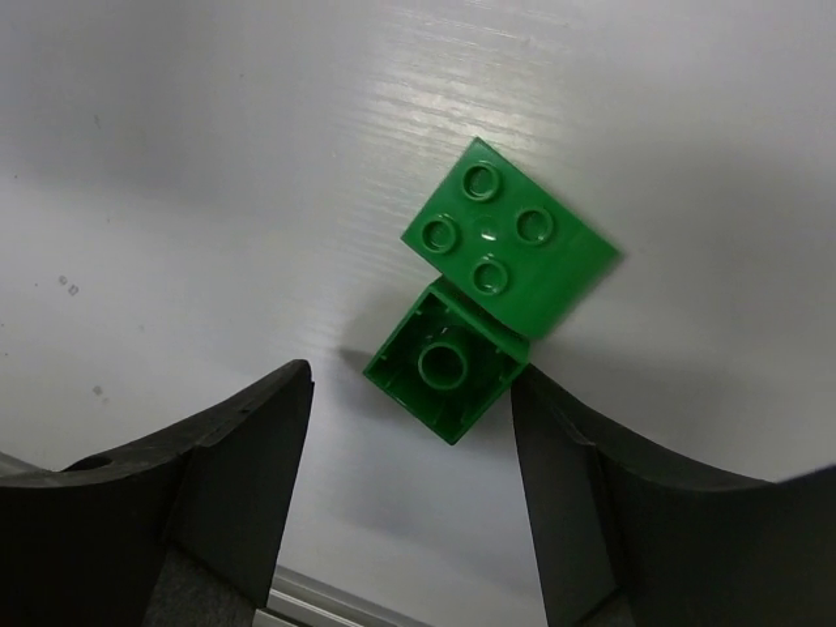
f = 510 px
Question: Relative to the TCP, is the green lego at (494, 234) off to the right?
Answer: yes

